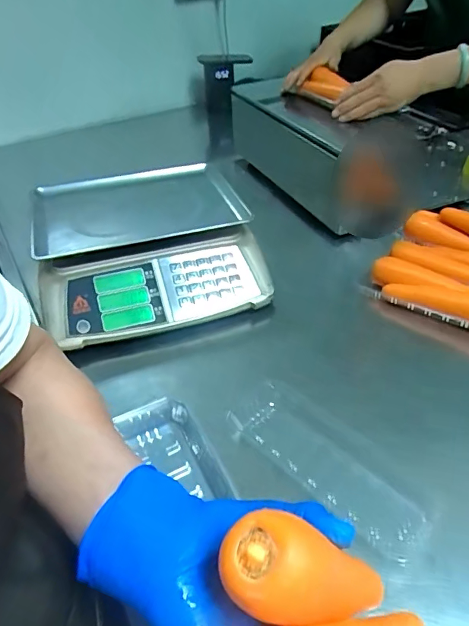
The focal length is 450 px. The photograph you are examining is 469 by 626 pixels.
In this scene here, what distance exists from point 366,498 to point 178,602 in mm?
299

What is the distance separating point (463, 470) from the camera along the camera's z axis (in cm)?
49.0

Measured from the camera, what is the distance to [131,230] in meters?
0.727

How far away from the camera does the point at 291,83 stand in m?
0.967

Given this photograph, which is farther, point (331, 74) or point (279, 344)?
point (331, 74)

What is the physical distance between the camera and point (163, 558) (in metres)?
0.242

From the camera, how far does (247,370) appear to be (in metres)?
0.604

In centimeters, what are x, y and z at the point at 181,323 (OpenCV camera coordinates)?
(-7.8, 1.5, 66.9)

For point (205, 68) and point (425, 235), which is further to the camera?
point (205, 68)

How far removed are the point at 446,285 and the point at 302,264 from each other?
0.354 meters

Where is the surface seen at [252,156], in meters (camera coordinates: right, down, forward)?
(0.047, -0.418, 1.209)

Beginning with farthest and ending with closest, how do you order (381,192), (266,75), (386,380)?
(266,75)
(381,192)
(386,380)

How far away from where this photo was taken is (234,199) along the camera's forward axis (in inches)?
29.53

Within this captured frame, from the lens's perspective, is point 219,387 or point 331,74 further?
point 331,74

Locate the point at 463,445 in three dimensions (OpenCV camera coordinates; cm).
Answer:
(26.0, 15.1, 51.4)

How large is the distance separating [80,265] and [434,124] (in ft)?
2.114

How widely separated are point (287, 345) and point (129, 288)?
0.813 feet

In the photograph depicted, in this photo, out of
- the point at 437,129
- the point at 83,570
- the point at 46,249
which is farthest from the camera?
the point at 437,129

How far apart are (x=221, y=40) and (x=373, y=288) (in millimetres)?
1019

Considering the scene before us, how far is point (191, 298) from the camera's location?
67.1 centimetres

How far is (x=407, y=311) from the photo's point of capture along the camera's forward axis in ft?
2.310

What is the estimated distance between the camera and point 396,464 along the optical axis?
496mm

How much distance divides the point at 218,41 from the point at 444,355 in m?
1.170
